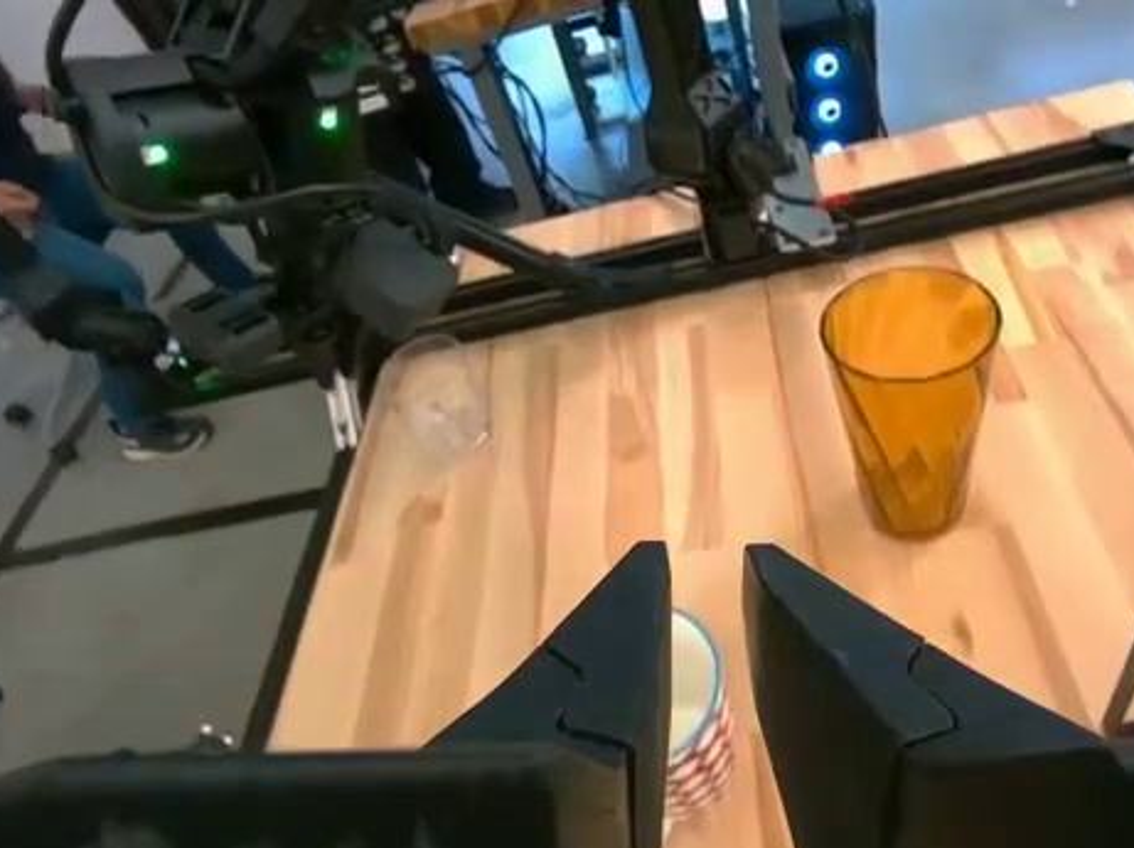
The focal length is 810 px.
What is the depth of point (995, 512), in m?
0.506
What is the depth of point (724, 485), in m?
0.576
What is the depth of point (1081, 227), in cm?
66.4
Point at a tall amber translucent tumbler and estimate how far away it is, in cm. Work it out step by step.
Pixel: (911, 323)
Edge pixels: (872, 514), (922, 268)
Span in pixels = √((922 − 872)² + (514 − 268)²) = 251 px
Actual span ≈ 15.2 cm
Distance = focal length × actual span ÷ span in pixels = 810 × 15.2 ÷ 251 = 49.1 cm
